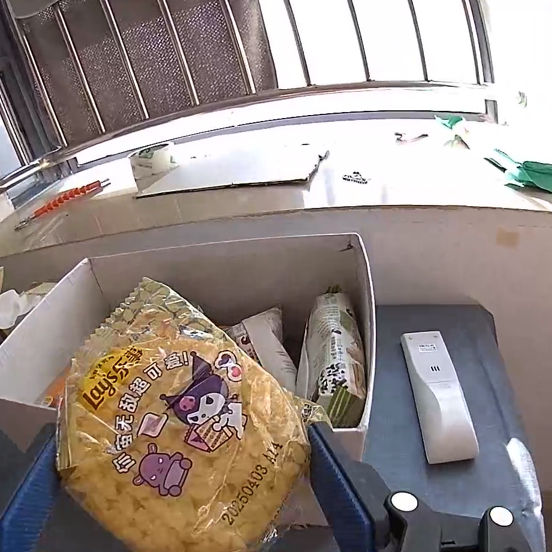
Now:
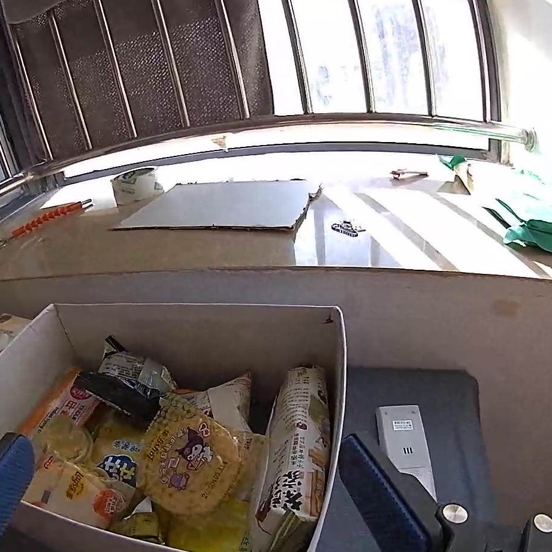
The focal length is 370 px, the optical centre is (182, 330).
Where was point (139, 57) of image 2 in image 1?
[145, 42]
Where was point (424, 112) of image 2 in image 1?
[420, 79]
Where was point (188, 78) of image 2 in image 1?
[194, 60]
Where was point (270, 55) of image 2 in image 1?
[270, 33]
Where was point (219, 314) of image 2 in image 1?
[247, 249]
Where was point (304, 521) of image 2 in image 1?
[354, 397]
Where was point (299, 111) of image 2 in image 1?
[302, 84]
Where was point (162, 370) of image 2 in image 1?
[196, 308]
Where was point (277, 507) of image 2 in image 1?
[325, 392]
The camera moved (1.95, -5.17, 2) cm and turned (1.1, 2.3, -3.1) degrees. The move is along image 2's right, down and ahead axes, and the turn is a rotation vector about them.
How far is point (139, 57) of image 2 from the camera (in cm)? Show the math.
Match in image 1: (145, 42)
Lens distortion: too large to triangulate
Depth by eye ~ 62.3 cm
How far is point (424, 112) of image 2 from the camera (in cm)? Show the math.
Match in image 1: (420, 79)
Lens distortion: too large to triangulate
Depth by eye ~ 50.2 cm
